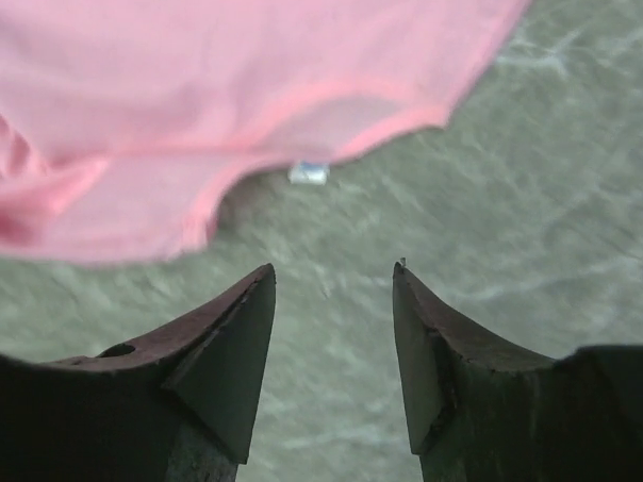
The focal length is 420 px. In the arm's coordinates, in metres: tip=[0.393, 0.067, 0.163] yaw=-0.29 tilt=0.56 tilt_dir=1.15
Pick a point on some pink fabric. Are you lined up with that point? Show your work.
Pink fabric: at (152, 87)
Where the gripper would land: (324, 183)
Gap right in the picture ≈ -0.107 m
Gap up in the picture ≈ 0.066 m
Picture right, in the arm's axes = (cos(yaw), sin(yaw)) = (cos(-0.29), sin(-0.29)) = (0.958, -0.286)
Picture up, in the arm's axes = (-sin(yaw), cos(yaw)) = (0.286, 0.958)
Move = gap right · picture right + gap up · picture up = -0.107 · (0.958, -0.286) + 0.066 · (0.286, 0.958) = (-0.084, 0.094) m
New position = tip + move = (0.393, 0.067) + (-0.084, 0.094) = (0.309, 0.161) m
Length of the move = √((-0.084)² + 0.094²) = 0.126 m
Lined up (within 0.02 m)? 0.126 ≥ 0.02, so no
